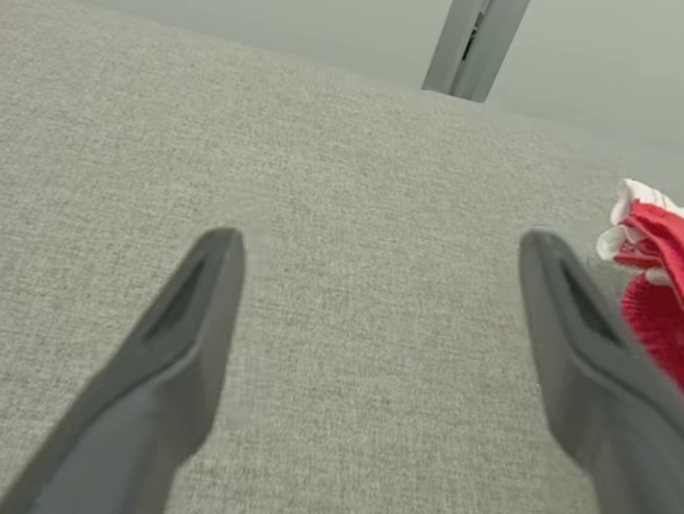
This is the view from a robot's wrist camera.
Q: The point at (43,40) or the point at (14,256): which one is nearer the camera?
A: point at (14,256)
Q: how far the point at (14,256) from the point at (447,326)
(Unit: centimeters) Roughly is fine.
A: 15
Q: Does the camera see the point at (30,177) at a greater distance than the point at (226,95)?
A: no
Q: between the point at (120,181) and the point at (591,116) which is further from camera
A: point at (591,116)
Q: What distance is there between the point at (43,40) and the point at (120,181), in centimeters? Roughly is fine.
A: 13
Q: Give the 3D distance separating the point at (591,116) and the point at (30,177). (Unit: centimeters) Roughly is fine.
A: 66
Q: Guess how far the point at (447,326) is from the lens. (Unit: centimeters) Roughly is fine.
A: 26
